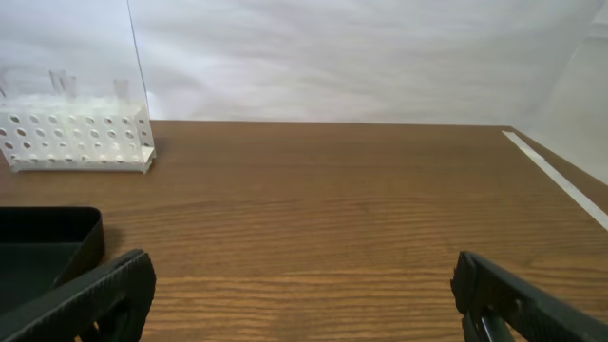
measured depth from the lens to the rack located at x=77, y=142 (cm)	41.8
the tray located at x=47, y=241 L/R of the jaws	left
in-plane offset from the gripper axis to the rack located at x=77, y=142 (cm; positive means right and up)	(-31.1, -8.6)
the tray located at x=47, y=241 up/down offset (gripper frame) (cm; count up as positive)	-14.0
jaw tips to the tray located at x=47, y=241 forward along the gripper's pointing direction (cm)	17.0
